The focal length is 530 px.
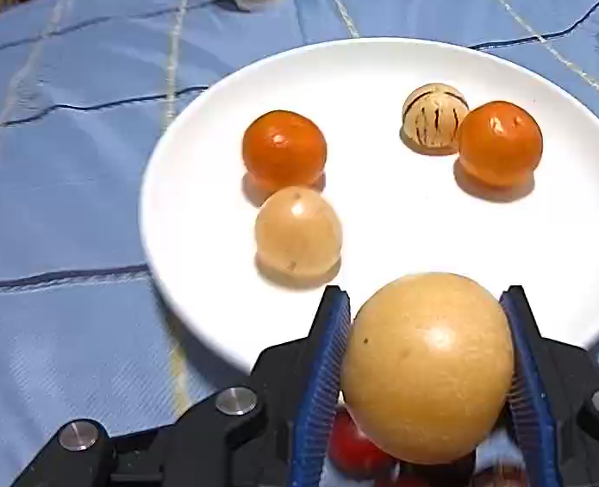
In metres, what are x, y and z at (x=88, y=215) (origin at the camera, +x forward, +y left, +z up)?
(0.303, 0.129, 0.013)

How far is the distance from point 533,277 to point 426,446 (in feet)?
0.555

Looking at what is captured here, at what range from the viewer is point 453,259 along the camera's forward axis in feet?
0.821

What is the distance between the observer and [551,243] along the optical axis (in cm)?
24.8

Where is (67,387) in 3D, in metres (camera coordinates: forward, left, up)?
(0.232, 0.113, -0.070)

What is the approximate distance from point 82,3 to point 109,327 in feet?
1.423

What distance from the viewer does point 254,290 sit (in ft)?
0.808

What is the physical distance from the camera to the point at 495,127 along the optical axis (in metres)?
0.253

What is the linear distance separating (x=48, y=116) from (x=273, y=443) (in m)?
0.378

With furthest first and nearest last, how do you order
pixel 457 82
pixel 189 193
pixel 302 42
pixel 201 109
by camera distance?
pixel 302 42 > pixel 457 82 > pixel 201 109 > pixel 189 193

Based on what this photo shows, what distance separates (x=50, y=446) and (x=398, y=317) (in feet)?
0.217

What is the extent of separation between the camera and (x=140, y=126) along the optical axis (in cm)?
35.7

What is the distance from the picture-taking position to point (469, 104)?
32.0 cm

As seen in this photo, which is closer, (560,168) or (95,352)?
(95,352)

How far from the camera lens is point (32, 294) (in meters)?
0.268

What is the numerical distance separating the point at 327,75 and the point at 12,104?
0.277 metres

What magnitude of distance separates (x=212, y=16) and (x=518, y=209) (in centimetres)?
34.4

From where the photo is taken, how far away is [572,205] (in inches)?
10.16

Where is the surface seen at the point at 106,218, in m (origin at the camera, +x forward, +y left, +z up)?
(0.301, 0.115, 0.012)

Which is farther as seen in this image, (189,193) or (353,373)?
(189,193)

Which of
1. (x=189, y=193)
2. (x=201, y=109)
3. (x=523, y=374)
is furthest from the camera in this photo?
(x=201, y=109)

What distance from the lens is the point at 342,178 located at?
0.961 ft
